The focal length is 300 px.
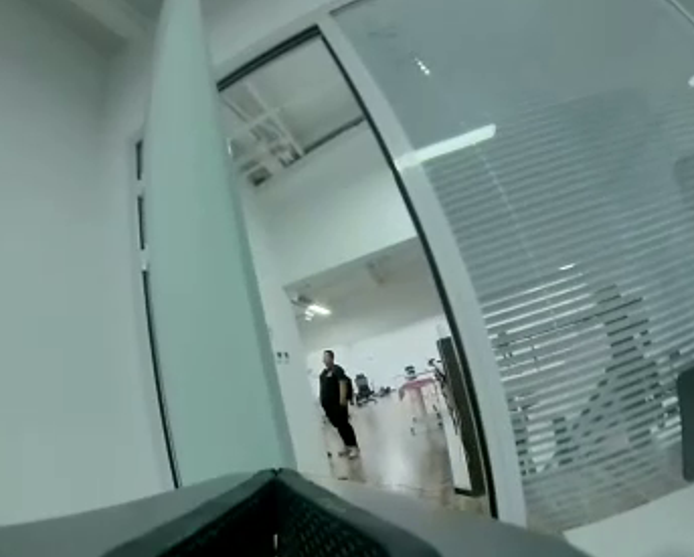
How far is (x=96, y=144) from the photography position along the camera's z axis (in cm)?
115.4

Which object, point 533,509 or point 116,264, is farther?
point 116,264

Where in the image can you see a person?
(334, 404)

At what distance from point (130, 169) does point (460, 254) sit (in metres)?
1.261

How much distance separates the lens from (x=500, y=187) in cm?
69.4

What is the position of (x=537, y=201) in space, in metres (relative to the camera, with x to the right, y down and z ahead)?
(0.433, -0.178, 0.668)

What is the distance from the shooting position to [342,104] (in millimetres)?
2681

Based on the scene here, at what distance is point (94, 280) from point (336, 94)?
8.022ft

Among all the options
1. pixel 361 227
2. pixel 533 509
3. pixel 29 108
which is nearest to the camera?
pixel 533 509

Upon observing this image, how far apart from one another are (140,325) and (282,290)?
1898 mm

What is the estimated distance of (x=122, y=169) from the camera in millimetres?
1072

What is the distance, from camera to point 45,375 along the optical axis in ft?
2.120

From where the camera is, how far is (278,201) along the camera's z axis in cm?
298.1

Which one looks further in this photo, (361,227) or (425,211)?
(361,227)

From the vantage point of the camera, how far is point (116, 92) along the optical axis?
4.116ft

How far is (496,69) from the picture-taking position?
75.3 cm

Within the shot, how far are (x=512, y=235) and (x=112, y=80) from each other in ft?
6.827

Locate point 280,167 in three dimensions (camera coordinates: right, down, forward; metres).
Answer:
(-0.645, -1.146, 3.013)
